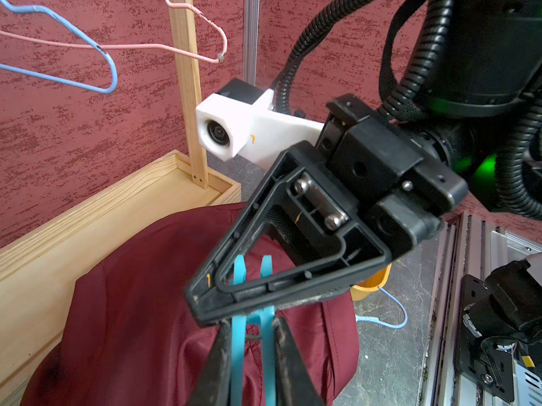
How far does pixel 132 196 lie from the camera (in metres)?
0.545

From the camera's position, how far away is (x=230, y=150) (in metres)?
0.155

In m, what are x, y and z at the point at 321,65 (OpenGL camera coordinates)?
(0.139, 0.365, -0.657)

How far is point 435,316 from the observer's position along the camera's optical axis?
446 millimetres

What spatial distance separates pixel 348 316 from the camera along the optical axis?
11.13 inches

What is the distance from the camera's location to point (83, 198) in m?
0.497

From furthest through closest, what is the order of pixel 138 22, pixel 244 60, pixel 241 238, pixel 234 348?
pixel 244 60, pixel 138 22, pixel 241 238, pixel 234 348

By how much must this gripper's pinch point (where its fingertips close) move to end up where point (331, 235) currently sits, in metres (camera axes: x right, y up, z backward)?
(0.033, 0.037, -0.005)

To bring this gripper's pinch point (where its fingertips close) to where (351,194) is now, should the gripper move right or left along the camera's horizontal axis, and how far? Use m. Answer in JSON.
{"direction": "right", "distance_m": 0.044}

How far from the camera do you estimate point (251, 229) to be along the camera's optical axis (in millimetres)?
104

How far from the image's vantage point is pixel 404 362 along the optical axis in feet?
1.257

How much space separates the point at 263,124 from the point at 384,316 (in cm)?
42.8

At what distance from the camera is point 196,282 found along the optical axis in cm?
8.9

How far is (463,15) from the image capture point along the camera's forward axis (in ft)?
0.363

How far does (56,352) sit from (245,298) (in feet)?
0.951

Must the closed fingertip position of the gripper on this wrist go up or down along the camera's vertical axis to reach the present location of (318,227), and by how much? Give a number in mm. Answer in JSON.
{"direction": "up", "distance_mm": 40}

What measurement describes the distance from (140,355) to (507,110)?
0.305 meters

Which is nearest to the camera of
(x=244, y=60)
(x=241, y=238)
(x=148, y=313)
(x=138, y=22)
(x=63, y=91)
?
(x=241, y=238)

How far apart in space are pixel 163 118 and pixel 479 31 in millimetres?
623

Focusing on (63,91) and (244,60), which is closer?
(63,91)

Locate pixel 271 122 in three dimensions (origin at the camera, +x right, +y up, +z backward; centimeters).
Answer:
(-0.1, 4.6, -14.0)

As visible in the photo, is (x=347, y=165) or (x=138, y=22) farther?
(x=138, y=22)

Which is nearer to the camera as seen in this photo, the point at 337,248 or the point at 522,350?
the point at 337,248

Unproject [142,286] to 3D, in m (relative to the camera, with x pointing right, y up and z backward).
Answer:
(-0.145, -0.087, -0.245)

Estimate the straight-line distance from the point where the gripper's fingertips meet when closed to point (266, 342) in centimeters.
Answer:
1.0

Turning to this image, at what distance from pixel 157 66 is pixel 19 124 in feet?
0.932

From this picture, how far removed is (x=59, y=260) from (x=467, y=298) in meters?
0.793
